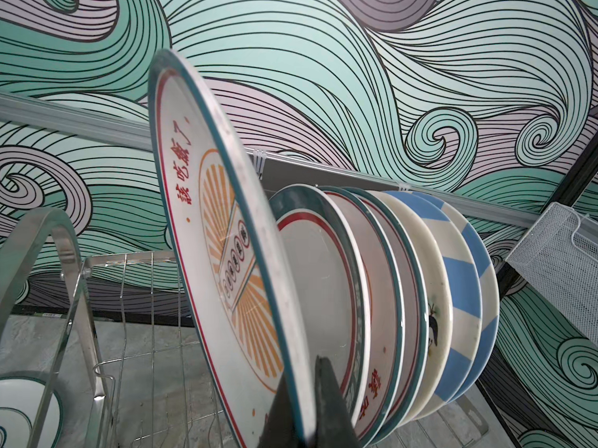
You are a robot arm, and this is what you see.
Depth check: which is nearer the camera, point x=584, y=173 or the orange-sunburst plate at pixel x=211, y=249?
Answer: the orange-sunburst plate at pixel x=211, y=249
Depth of point x=588, y=77 from the viewer in centimeters?
Answer: 46.7 centimetres
I'd like the distance from the camera to point x=267, y=407. [centimeters]
Answer: 15.2 centimetres
Along the viewing direction, how far away is point x=15, y=184 in centimeters?
Answer: 47.1 centimetres
